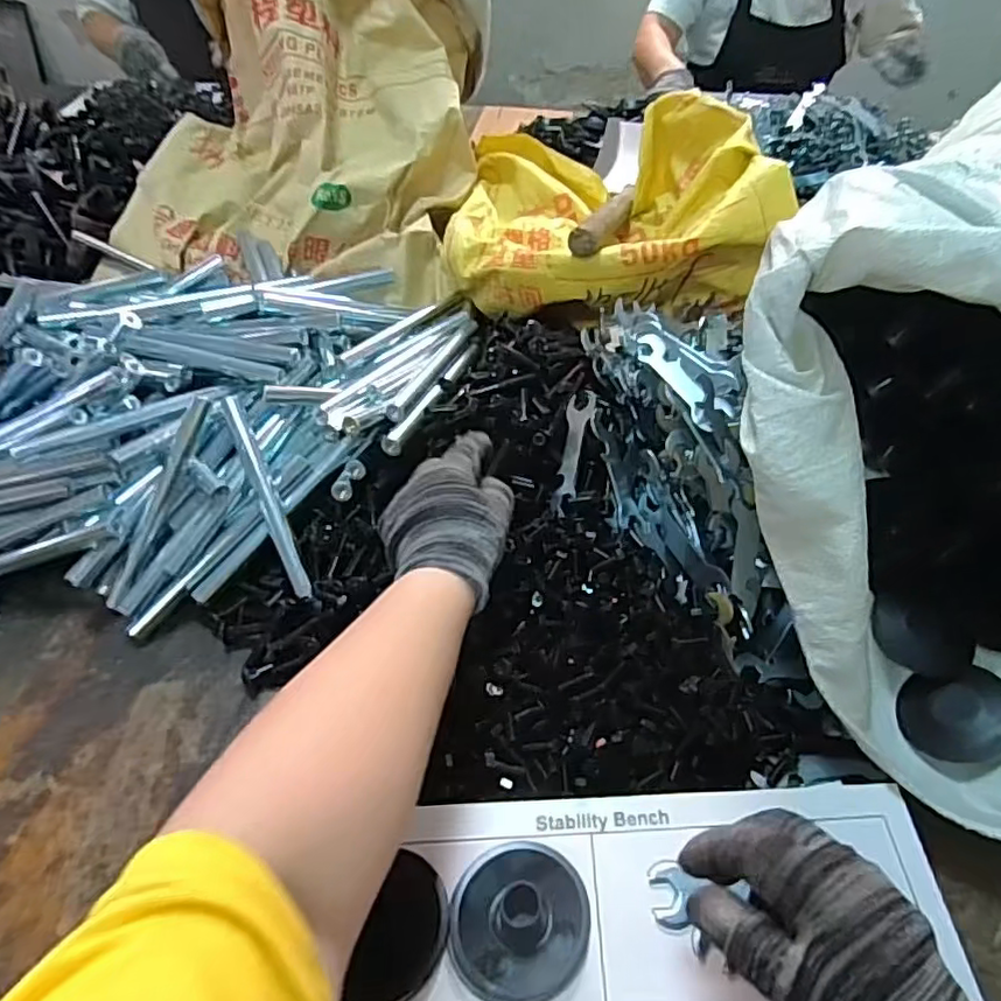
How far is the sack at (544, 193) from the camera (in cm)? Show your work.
Endpoints: (450, 217), (798, 208)
Physical span ≈ 35.4 cm
Span in the image = √((798 − 450)² + (217 − 208)²) = 348 px
Focal length ≈ 680 px
Distance = focal length × physical span / span in the image = 680 × 35.4 / 348 = 69.2 cm
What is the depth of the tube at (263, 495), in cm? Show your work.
Endpoints: (226, 396), (307, 599)
Physical span ≈ 16.6 cm
Span in the image = √((307 − 226)² + (599 − 396)²) = 219 px
Distance = focal length × physical span / span in the image = 680 × 16.6 / 219 = 51.5 cm
